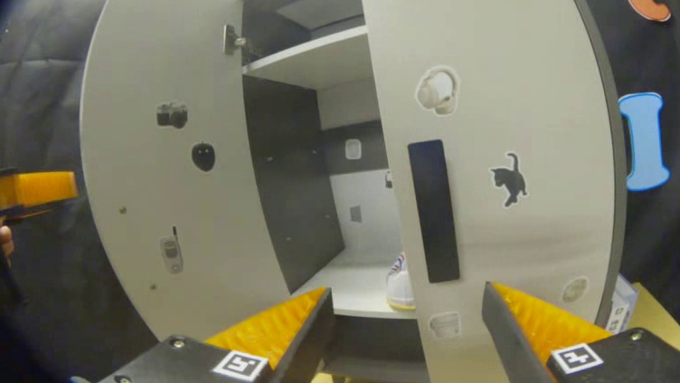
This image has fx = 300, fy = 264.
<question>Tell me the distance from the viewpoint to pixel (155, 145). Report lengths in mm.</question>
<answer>around 281 mm</answer>
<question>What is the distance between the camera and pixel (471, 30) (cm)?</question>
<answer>around 24.0 cm</answer>
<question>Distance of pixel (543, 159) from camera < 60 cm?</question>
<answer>yep</answer>
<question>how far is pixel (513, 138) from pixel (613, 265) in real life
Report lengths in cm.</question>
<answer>around 23.9 cm</answer>
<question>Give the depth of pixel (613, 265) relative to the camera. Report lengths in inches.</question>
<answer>around 9.1 in</answer>
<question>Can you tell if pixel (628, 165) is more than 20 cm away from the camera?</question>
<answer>yep</answer>
